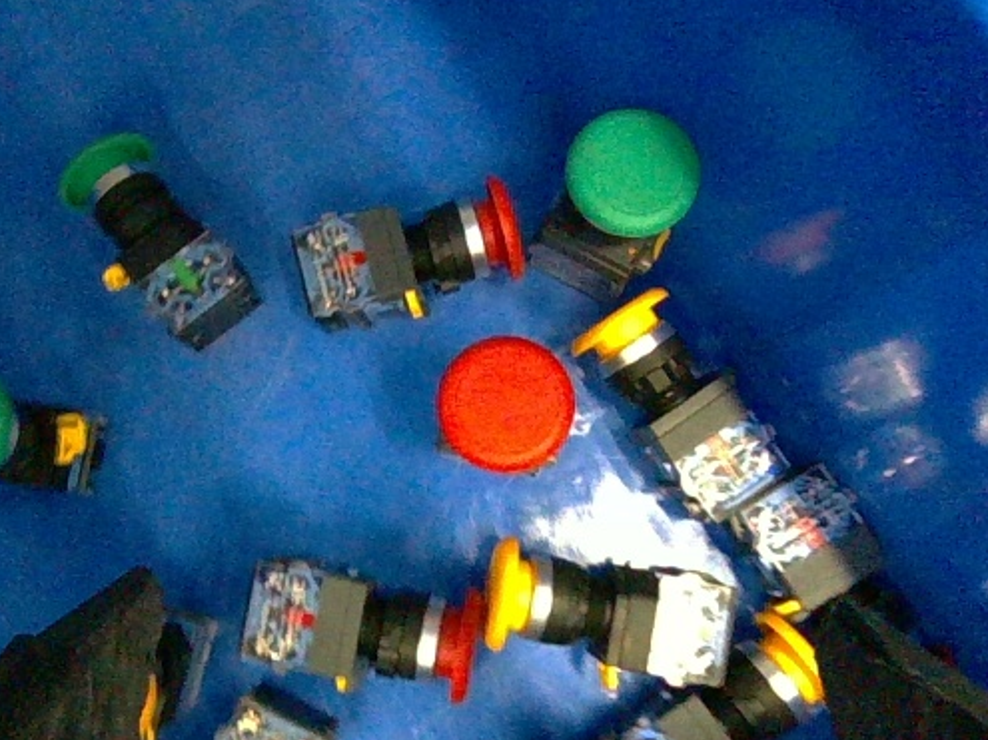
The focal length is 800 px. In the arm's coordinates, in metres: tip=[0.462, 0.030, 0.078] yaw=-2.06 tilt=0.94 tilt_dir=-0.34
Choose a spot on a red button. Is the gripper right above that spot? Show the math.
Red button: pixel (505, 395)
Where the gripper would land: (529, 706)
Error right in the image ~ -0.001 m
Error up in the image ~ 0.074 m
Image right, in the arm's axes = (cos(yaw), sin(yaw)) = (cos(-2.06), sin(-2.06)) = (-0.470, -0.883)
Image up, in the arm's axes = (-sin(yaw), cos(yaw)) = (0.883, -0.470)
Move = error right * image right + error up * image up = -0.001 * (-0.470, -0.883) + 0.074 * (0.883, -0.470) = (0.066, -0.034) m
Goal = tip + move = (0.462, 0.030) + (0.066, -0.034) = (0.528, -0.004) m
Distance to move = sqrt(0.066**2 + (-0.034)**2) = 0.074 m
Lined up (within 0.02 m)? 0.074 >= 0.02, so no
